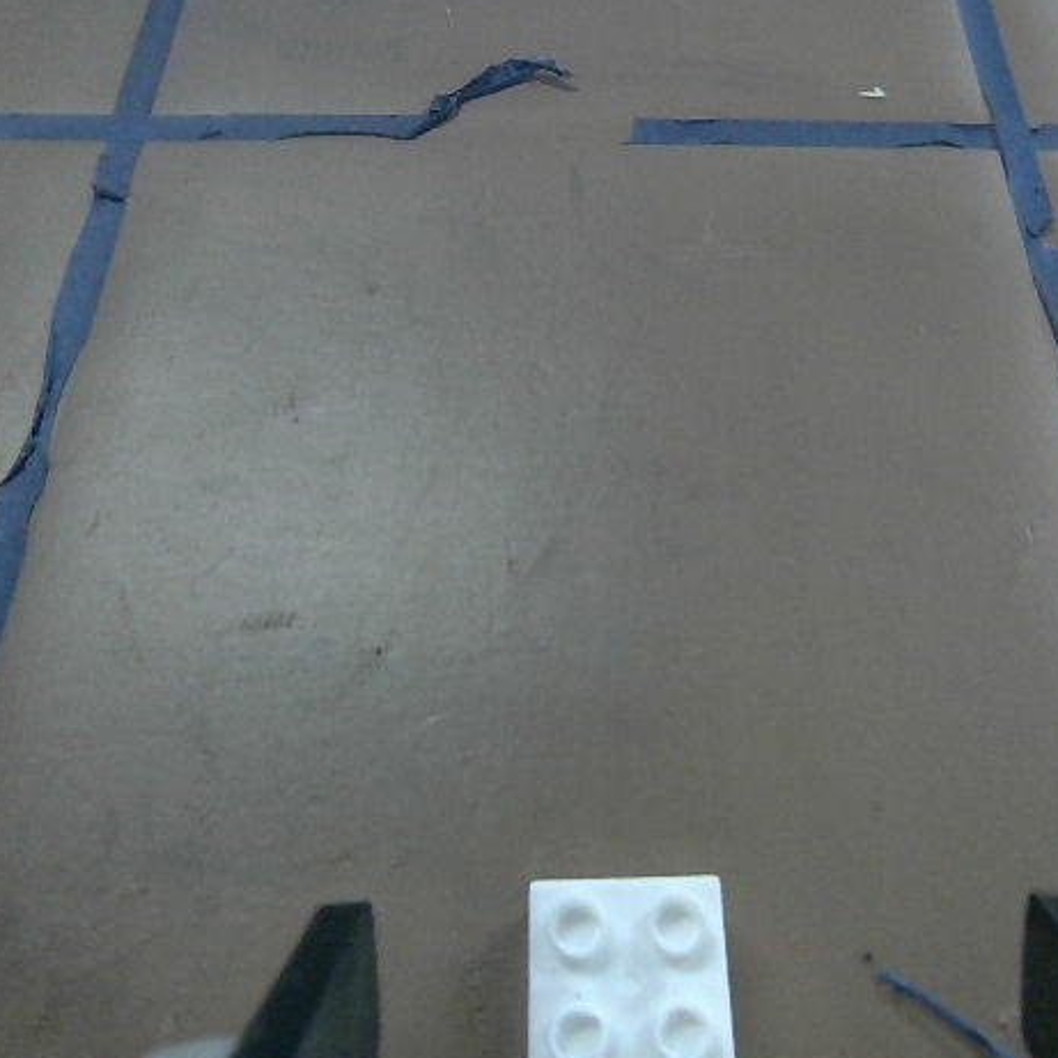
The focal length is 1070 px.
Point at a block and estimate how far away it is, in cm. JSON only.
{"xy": [627, 953], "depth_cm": 17.0}
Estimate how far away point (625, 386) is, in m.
0.25
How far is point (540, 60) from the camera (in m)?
0.30
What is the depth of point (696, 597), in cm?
22.3
